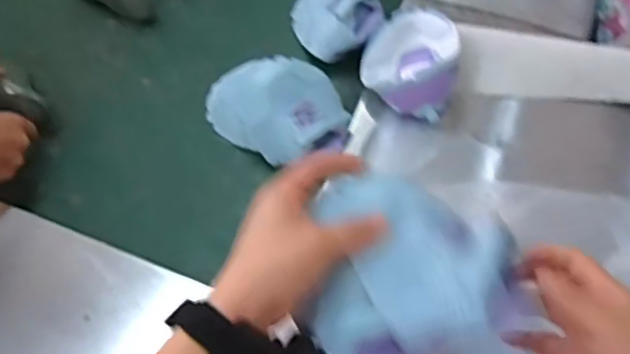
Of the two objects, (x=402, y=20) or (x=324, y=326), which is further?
(x=402, y=20)

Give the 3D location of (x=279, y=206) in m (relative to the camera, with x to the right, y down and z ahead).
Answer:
(-0.022, 0.018, 0.389)

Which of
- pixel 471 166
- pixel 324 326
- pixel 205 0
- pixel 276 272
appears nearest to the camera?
pixel 276 272

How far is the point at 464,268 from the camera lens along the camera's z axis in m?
0.385

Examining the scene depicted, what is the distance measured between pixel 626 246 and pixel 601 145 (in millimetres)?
281

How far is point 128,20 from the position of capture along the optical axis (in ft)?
2.889

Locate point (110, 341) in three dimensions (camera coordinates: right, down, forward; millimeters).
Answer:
(-216, 174, 651)

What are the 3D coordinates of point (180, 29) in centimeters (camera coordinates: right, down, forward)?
(-19.2, -21.2, 88.4)

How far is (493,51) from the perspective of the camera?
807 mm

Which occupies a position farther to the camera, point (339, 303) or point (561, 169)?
point (561, 169)

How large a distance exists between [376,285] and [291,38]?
56.0cm

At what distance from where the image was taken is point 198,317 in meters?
0.360

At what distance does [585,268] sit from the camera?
1.394 ft

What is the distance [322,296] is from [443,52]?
0.459 m

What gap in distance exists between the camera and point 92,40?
2.882ft

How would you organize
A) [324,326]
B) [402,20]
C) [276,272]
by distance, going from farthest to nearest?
[402,20]
[324,326]
[276,272]

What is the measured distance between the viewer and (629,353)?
0.382 m

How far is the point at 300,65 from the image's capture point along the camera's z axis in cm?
75.7

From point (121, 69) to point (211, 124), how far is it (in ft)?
0.529

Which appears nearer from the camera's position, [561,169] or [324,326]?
[324,326]

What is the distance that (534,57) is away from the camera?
0.797 metres

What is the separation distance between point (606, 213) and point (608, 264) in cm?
5.8

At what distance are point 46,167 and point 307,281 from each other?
535 mm
